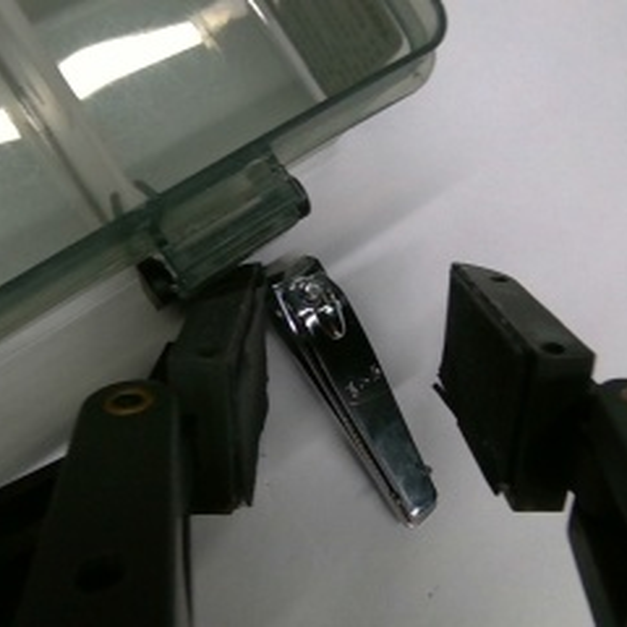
The distance between the camera and the silver nail clipper comes out to 10.9 centimeters.
To fit around the silver nail clipper, the fingers should spread 1.2 centimeters.
